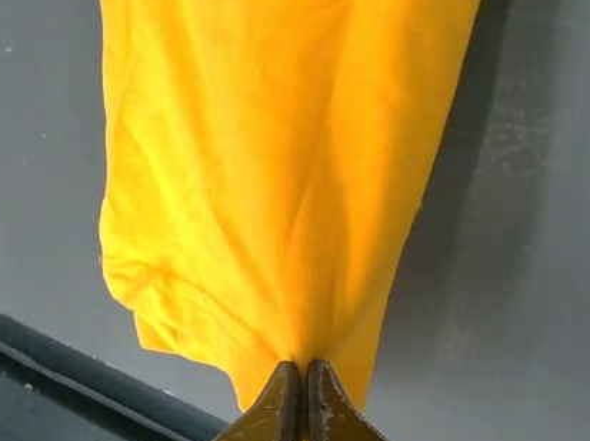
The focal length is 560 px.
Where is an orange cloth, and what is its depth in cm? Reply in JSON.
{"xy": [280, 80], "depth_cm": 14.7}
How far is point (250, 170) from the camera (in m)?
0.15
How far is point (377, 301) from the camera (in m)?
0.17
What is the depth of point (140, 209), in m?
0.18
